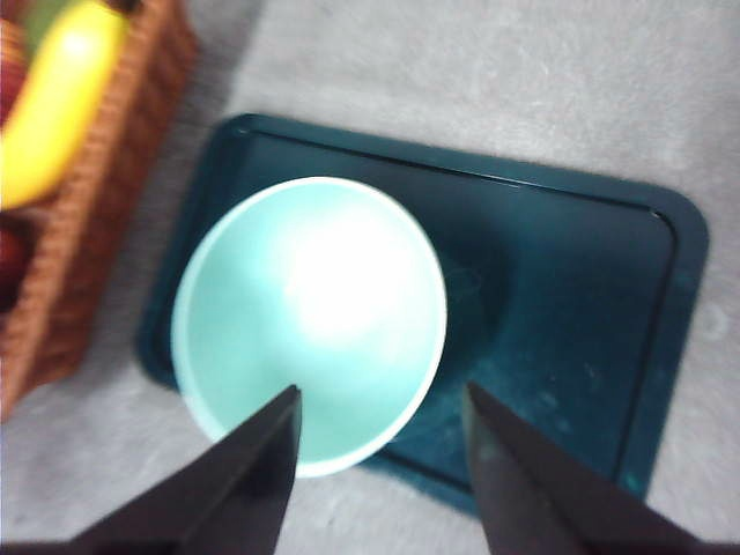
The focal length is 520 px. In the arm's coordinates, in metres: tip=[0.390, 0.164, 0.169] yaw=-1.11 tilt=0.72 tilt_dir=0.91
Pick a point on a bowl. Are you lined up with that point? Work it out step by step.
Bowl: pixel (306, 313)
Going straight down, the gripper lands at: (480, 410)
Error right in the image ≈ -0.086 m
Error up in the image ≈ 0.048 m
Image right, in the arm's axes = (cos(yaw), sin(yaw)) = (cos(-1.11), sin(-1.11)) = (0.445, -0.896)
Image up, in the arm's axes = (-sin(yaw), cos(yaw)) = (0.896, 0.445)
Move = error right · image right + error up · image up = -0.086 · (0.445, -0.896) + 0.048 · (0.896, 0.445) = (0.005, 0.098) m
Target = tip + move = (0.390, 0.164) + (0.005, 0.098) = (0.395, 0.262) m
Length of the move = √(0.005² + 0.098²) = 0.098 m
Lined up (within 0.02 m)? 0.098 ≥ 0.02, so no
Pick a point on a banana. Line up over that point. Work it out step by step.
Banana: pixel (58, 94)
Going straight down, the gripper lands at: (480, 410)
Error right in the image ≈ -0.203 m
Error up in the image ≈ 0.161 m
Image right, in the arm's axes = (cos(yaw), sin(yaw)) = (cos(-1.11), sin(-1.11)) = (0.445, -0.896)
Image up, in the arm's axes = (-sin(yaw), cos(yaw)) = (0.896, 0.445)
Move = error right · image right + error up · image up = -0.203 · (0.445, -0.896) + 0.161 · (0.896, 0.445) = (0.054, 0.254) m
Target = tip + move = (0.390, 0.164) + (0.054, 0.254) = (0.444, 0.418) m
Length of the move = √(0.054² + 0.254²) = 0.260 m
Lined up before moving (within 0.02 m)? 0.260 ≥ 0.02, so no
